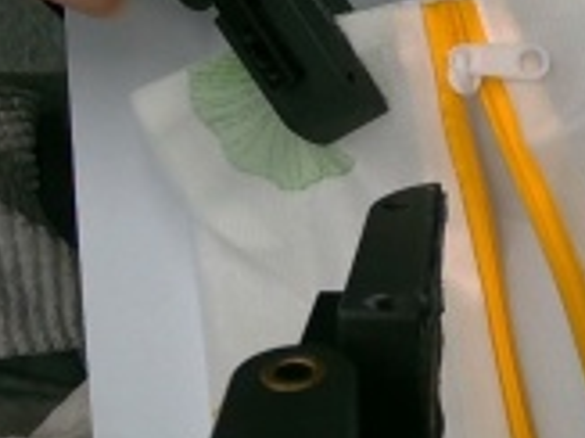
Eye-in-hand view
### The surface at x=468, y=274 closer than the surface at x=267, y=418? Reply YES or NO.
NO

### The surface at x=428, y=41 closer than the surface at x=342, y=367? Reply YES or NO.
NO

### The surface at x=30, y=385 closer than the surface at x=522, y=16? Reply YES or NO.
NO

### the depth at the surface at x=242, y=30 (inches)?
7.4 inches

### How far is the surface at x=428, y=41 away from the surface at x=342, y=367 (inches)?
6.0 inches

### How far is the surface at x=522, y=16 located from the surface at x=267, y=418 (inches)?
7.0 inches

